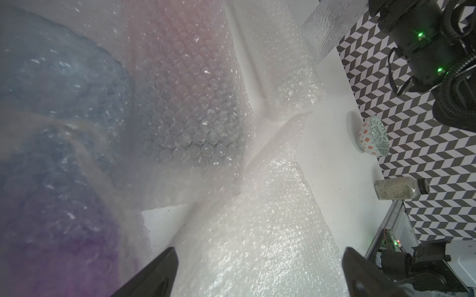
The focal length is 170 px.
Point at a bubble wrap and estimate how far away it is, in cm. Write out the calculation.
Pixel: (293, 89)
Endpoints: (253, 61), (304, 43)
Apparent size = √((304 − 253)² + (61 − 43)²) = 54 px
Real size ≈ 8.7 cm
Depth = focal length × real size / apparent size = 170 × 8.7 / 54 = 27.4 cm
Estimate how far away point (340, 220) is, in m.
0.39
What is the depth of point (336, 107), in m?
0.51
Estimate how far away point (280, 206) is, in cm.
28.7
